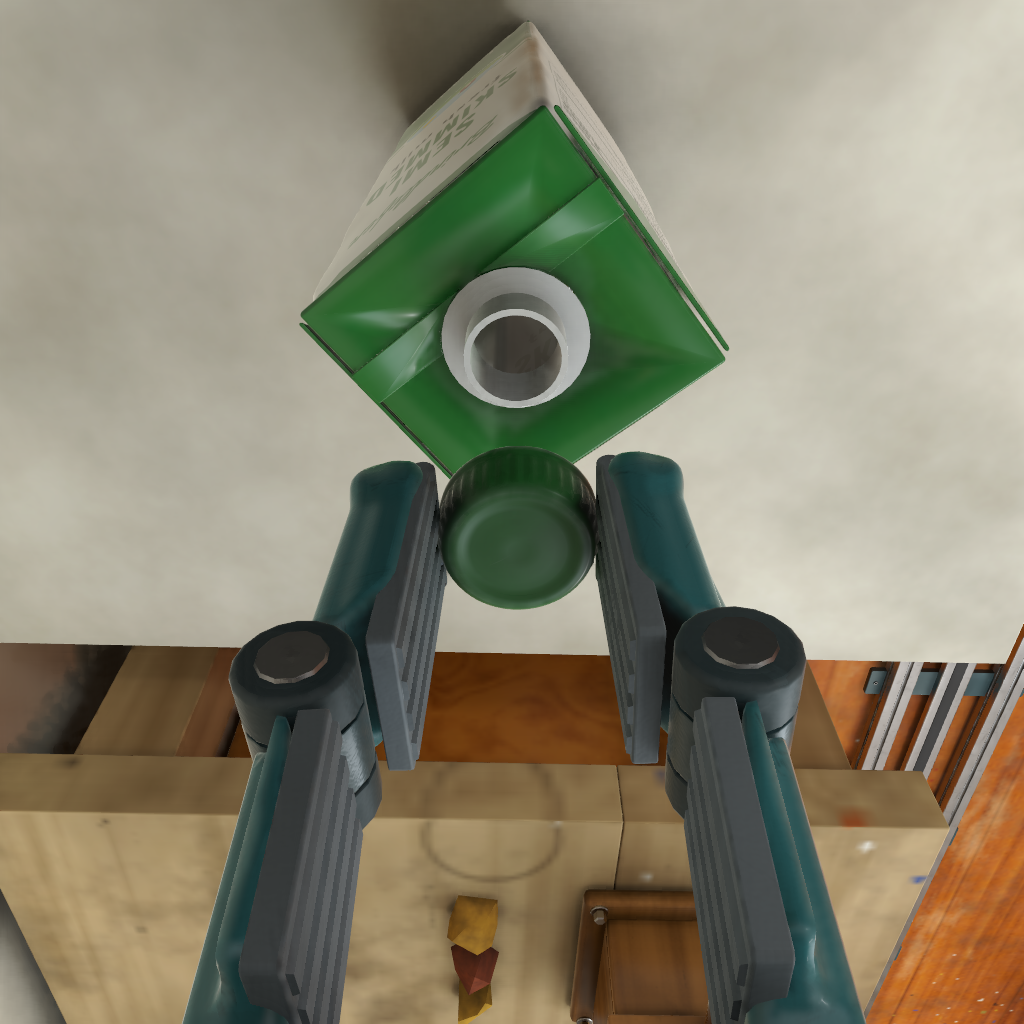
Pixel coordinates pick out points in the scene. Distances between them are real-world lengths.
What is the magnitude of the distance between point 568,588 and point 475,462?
2.6 cm

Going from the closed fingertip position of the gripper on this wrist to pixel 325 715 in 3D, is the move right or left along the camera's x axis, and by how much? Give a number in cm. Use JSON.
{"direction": "left", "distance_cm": 2.1}

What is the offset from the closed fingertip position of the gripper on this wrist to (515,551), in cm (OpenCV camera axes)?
(0.0, -0.3, 0.6)

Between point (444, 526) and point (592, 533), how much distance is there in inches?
0.93

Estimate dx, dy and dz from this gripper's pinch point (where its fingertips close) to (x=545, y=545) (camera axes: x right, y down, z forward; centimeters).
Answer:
(0.4, -0.4, 0.5)

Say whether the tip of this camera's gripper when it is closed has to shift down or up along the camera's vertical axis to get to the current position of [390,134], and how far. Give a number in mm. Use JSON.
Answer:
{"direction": "up", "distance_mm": 171}

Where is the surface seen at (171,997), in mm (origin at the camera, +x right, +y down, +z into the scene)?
(-250, 356, 641)

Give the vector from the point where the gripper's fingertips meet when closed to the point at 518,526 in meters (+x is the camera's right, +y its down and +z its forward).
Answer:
(0.000, -0.007, 0.003)

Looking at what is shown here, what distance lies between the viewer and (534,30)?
0.319m

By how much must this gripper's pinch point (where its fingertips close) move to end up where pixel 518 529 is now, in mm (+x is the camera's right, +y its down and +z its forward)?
(0, -6, 3)

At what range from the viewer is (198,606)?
1.693 ft

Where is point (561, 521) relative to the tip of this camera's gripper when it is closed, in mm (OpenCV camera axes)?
(7, -8, 2)

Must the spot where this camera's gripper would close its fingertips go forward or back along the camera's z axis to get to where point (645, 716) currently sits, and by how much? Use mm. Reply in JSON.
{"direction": "back", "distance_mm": 23}

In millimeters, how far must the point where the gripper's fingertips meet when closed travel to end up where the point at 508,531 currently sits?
7

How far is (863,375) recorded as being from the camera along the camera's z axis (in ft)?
1.423

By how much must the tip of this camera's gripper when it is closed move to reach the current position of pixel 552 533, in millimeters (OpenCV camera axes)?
(5, -6, 4)

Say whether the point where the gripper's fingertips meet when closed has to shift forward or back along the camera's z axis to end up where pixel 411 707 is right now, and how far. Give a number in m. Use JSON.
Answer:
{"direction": "back", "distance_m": 0.022}

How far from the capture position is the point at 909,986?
87.41 inches

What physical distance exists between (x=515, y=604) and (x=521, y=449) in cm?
2.6

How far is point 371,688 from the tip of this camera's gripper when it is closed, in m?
0.031
